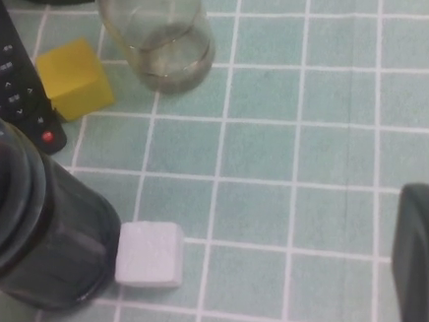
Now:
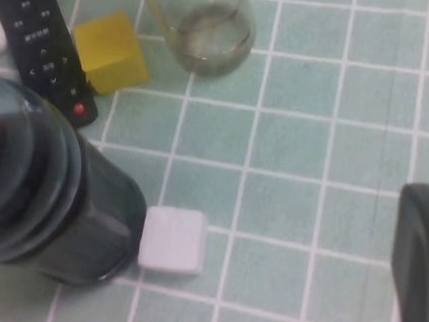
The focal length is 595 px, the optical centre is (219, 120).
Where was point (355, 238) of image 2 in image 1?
[329, 236]
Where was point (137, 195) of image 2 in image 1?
[110, 213]
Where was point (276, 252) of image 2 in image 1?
[253, 257]
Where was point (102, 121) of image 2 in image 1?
[72, 146]
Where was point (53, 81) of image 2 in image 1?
[19, 112]
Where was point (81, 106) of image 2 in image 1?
[49, 134]
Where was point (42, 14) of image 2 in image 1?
[5, 49]
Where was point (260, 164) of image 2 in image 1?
[230, 173]
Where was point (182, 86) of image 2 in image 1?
[148, 105]
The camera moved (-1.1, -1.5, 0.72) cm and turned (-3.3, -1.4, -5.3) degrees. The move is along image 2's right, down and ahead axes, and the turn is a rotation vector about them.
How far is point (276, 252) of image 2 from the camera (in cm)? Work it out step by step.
In image 1: (253, 257)
Lens distortion: small
Corrected for the turn = (253, 257) rotated by (3.3, 1.4, 5.3) degrees = (256, 225)
Disparity in y = 225 - 252 = -27 px
Pixels from centre = 225 - 120 = 105 px
Depth = (focal length * move down - pixels from centre * move ahead) / disparity = (595 * (-1.5) - 105 * 0.72) / (-27) = (-892.5 - 75.6) / (-27) = -968.1 / (-27) = 35.9 cm
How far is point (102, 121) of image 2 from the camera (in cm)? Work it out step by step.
In image 1: (72, 146)
Lens distortion: small
Corrected for the turn = (72, 146) rotated by (3.3, 1.4, 5.3) degrees = (87, 99)
Disparity in y = 99 - 121 = -22 px
Pixels from centre = 99 - 120 = -21 px
Depth = (focal length * move down - pixels from centre * move ahead) / disparity = (595 * (-1.5) - (-21) * 0.72) / (-22) = (-892.5 - (-15.12)) / (-22) = -877.38 / (-22) = 39.9 cm
